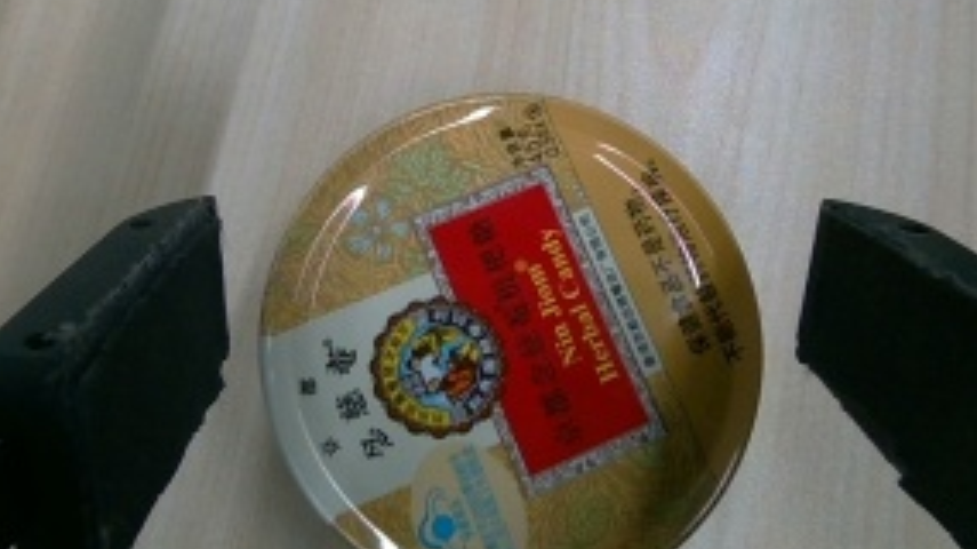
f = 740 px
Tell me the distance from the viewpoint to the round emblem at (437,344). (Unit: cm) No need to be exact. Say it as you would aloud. ten centimetres
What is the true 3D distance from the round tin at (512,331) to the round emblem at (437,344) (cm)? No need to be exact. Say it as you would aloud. one centimetre
